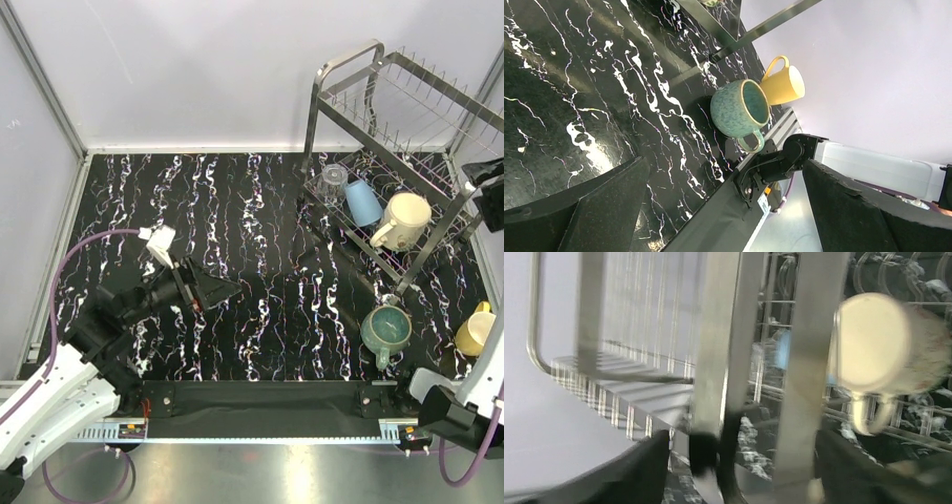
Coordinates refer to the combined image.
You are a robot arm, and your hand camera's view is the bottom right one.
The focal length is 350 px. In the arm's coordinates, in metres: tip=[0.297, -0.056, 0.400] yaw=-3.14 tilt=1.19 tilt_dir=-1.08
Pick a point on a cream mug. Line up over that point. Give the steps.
Cream mug: at (891, 347)
Where the gripper would land: (742, 437)
Offset right in the image ≈ -0.046 m, ignoring height (the point only appears right of the landing spot because of the viewpoint)
Offset up in the image ≈ 0.076 m
Image right, in the arm's axes = (cos(yaw), sin(yaw)) = (cos(-3.14), sin(-3.14)) = (-1.000, -0.002)
Image up, in the arm's axes = (-sin(yaw), cos(yaw)) = (0.002, -1.000)
Move = offset right × image right + offset up × image up = -0.046 × (-1.000, -0.002) + 0.076 × (0.002, -1.000) = (0.046, -0.076) m
New position = tip + move = (0.297, -0.056) + (0.046, -0.076) = (0.343, -0.132) m
Length of the move = √(0.046² + (-0.076)²) = 0.089 m
Lined up to begin with (within 0.02 m)? 0.089 ≥ 0.02, so no
